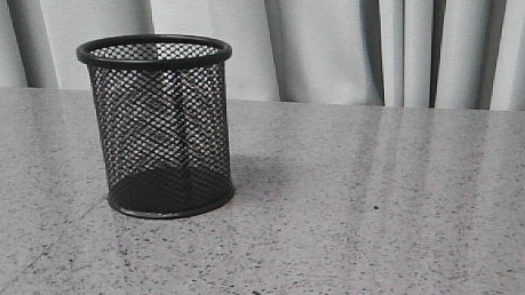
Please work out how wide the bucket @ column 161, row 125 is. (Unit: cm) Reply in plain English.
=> It measures about 7.4 centimetres.
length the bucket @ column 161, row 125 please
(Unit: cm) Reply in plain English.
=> It comes to about 12.2 centimetres.
